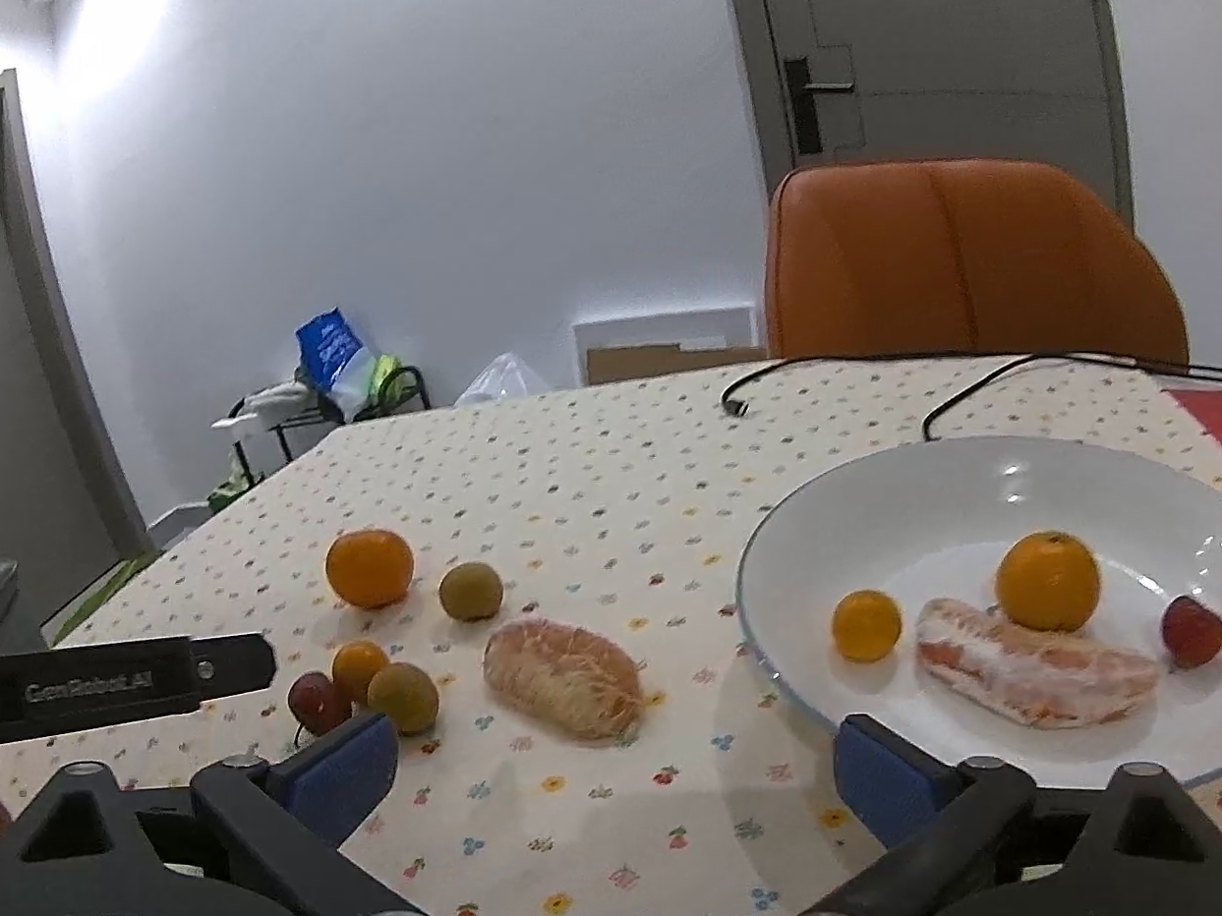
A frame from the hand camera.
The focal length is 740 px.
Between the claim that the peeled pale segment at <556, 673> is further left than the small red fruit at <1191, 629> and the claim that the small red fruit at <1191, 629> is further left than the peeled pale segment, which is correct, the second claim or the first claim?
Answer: The first claim
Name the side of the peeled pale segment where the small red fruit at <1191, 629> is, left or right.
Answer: Right
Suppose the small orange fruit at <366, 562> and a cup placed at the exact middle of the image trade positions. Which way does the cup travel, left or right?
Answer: Left
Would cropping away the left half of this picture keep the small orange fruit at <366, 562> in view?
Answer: No
